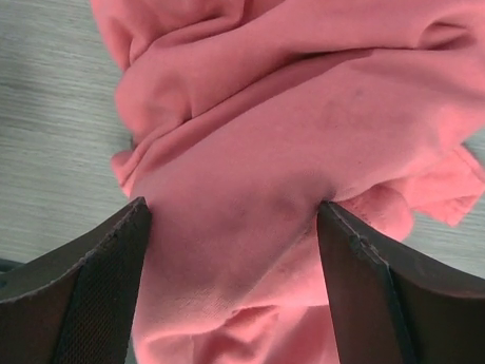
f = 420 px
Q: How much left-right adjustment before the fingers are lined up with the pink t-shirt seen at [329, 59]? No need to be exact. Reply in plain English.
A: The arm's lateral step to align the jaws with the pink t-shirt seen at [329, 59] is 4 centimetres right.
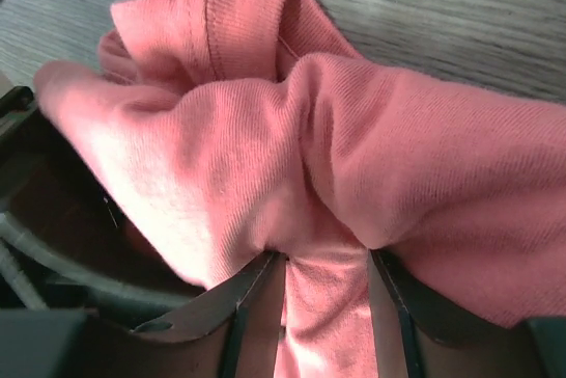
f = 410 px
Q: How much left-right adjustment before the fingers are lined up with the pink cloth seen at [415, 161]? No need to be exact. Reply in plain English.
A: The arm's lateral step to align the jaws with the pink cloth seen at [415, 161] is 2 centimetres right.
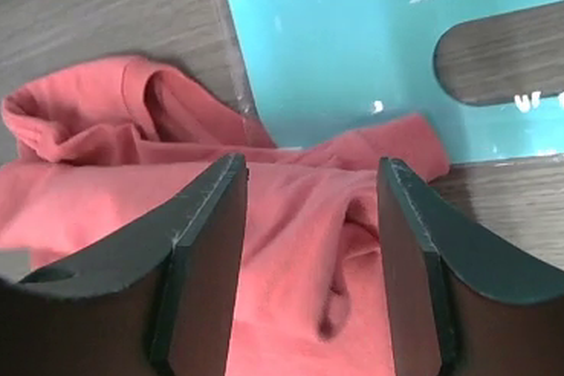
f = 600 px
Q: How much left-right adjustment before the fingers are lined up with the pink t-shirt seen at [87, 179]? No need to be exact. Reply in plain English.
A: The arm's lateral step to align the jaws with the pink t-shirt seen at [87, 179] is 10 centimetres left.
